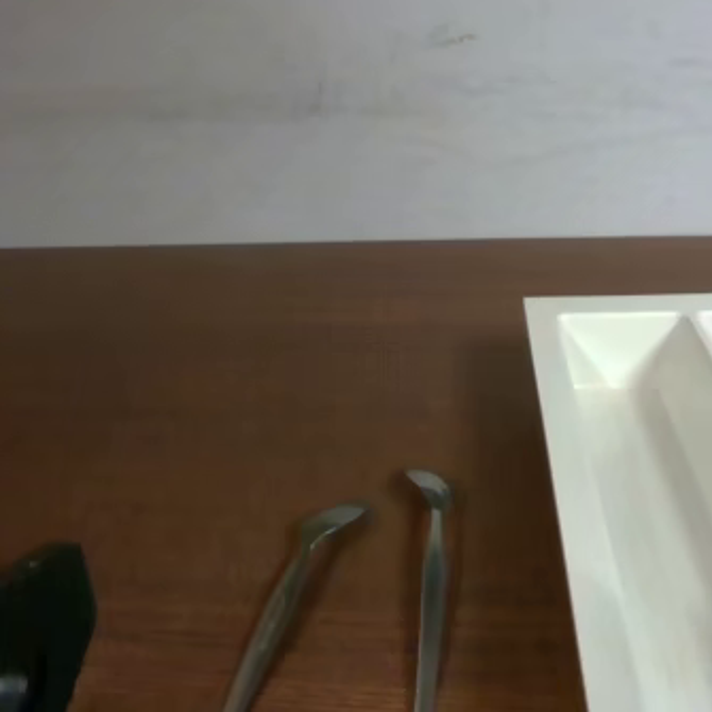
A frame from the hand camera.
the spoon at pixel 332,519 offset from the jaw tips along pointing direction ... 19.0 cm
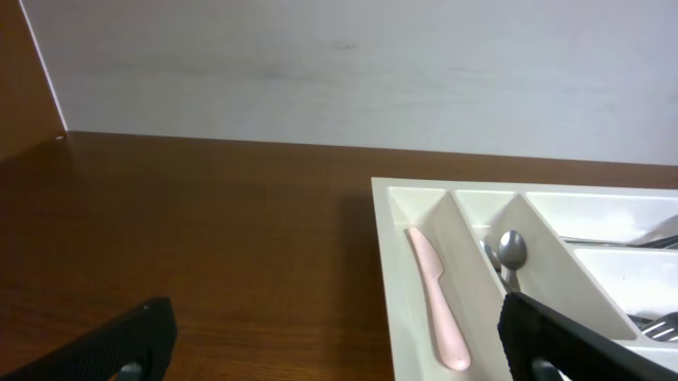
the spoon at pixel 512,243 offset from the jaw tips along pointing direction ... 24.6 cm
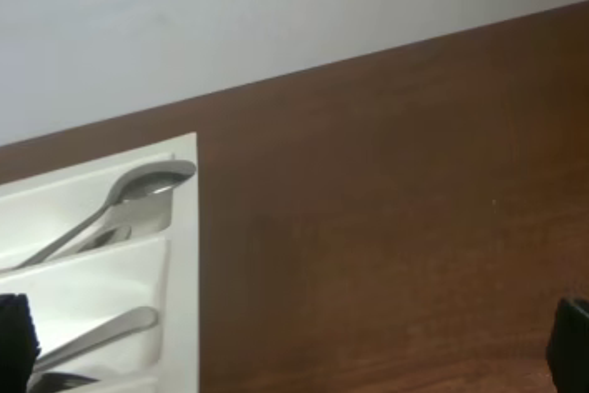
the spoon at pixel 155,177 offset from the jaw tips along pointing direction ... 26.8 cm
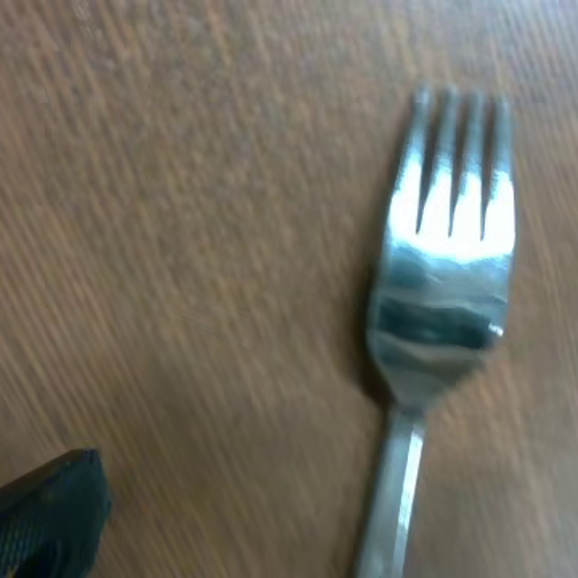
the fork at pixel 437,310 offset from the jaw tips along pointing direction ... 2.5 cm
